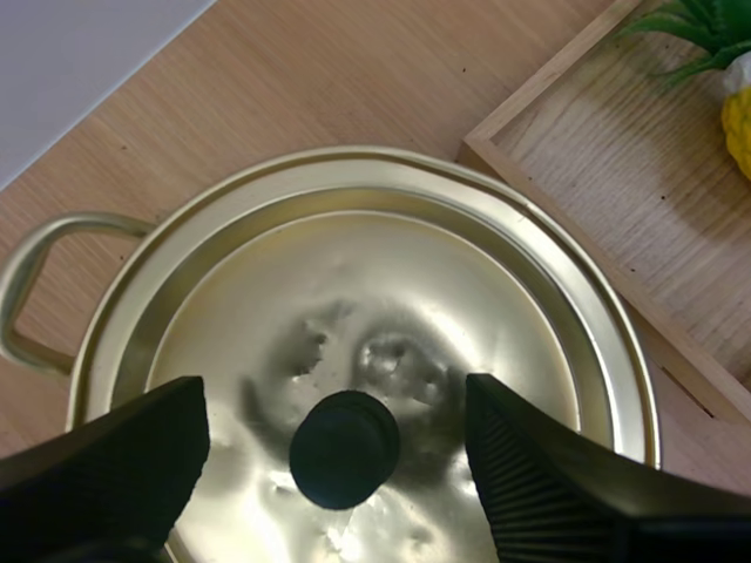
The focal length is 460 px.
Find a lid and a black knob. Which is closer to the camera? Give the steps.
Lid: at (387, 294), depth ~ 13.8 cm
Black knob: at (343, 448), depth ~ 10.6 cm
Depths: 10.6 < 13.8
Answer: black knob
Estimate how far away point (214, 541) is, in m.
0.134
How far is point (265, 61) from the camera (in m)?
0.228
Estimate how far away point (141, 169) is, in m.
0.225
